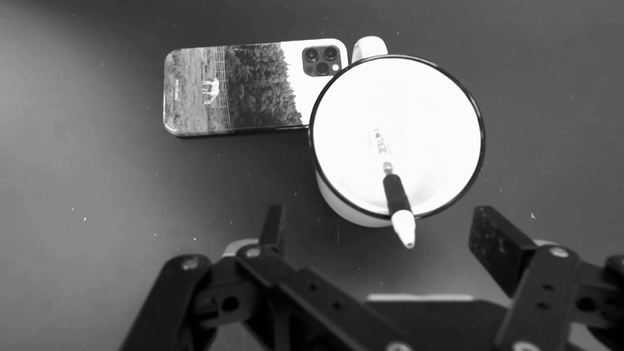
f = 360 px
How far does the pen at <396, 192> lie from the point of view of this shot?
About 182mm
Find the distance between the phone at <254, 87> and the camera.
About 285mm
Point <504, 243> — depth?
About 135mm
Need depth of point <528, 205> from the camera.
About 271mm
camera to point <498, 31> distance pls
About 308mm
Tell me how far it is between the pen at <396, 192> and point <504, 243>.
About 58mm
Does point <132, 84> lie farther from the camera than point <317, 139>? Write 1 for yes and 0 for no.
1
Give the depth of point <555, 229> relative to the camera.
About 267mm
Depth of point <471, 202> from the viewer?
About 271mm
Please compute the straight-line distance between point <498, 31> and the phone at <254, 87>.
About 214mm
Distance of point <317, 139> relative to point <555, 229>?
About 201mm
